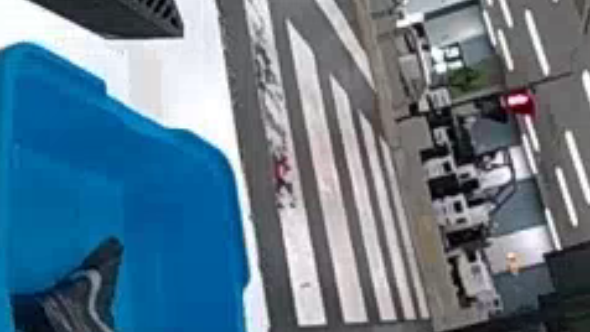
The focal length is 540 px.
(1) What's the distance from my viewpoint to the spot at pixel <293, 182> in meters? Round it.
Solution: 3.2 m
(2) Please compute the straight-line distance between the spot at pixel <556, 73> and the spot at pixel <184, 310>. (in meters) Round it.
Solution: 7.4 m
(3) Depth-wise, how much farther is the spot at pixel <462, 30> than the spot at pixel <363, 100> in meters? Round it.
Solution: 1.9 m
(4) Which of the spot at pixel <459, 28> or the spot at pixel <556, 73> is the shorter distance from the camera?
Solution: The spot at pixel <556, 73>
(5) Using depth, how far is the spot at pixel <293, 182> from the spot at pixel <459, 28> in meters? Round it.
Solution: 5.9 m
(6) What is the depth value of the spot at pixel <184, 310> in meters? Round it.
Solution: 0.5 m
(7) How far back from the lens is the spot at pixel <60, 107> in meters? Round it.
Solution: 0.4 m
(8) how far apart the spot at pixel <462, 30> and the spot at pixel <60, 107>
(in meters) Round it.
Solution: 8.3 m
